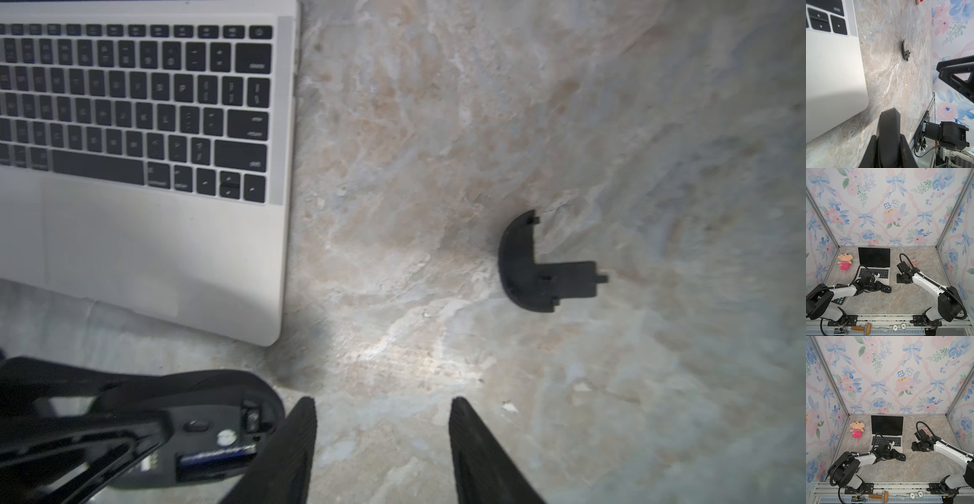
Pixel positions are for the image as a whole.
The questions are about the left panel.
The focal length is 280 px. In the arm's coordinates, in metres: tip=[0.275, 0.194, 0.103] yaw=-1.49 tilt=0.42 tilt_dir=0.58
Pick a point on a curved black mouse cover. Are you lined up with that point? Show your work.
Curved black mouse cover: pixel (537, 266)
Where the gripper would land: (417, 319)
Gap right in the image: about 0.071 m
Gap up in the image: about 0.036 m
Image right, in the arm's axes = (cos(yaw), sin(yaw)) = (cos(-1.49), sin(-1.49)) = (0.081, -0.997)
Image up, in the arm's axes = (-sin(yaw), cos(yaw)) = (0.997, 0.081)
Move = gap right * image right + gap up * image up = 0.071 * (0.081, -0.997) + 0.036 * (0.997, 0.081) = (0.042, -0.068) m
New position = tip + move = (0.275, 0.194) + (0.042, -0.068) = (0.317, 0.126) m
Length of the move = sqrt(0.042^2 + (-0.068)^2) = 0.080 m
Lined up (within 0.02 m)? 0.080 >= 0.02, so no
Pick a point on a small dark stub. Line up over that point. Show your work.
Small dark stub: pixel (252, 420)
Where the gripper would land: (417, 319)
Gap right in the image: about -0.087 m
Gap up in the image: about -0.046 m
Image right, in the arm's axes = (cos(yaw), sin(yaw)) = (cos(-1.49), sin(-1.49)) = (0.081, -0.997)
Image up, in the arm's axes = (-sin(yaw), cos(yaw)) = (0.997, 0.081)
Move = gap right * image right + gap up * image up = -0.087 * (0.081, -0.997) + (-0.046) * (0.997, 0.081) = (-0.053, 0.083) m
New position = tip + move = (0.275, 0.194) + (-0.053, 0.083) = (0.222, 0.277) m
Length of the move = sqrt((-0.053)^2 + 0.083^2) = 0.098 m
Lined up before the move (within 0.02 m)? 0.098 >= 0.02, so no
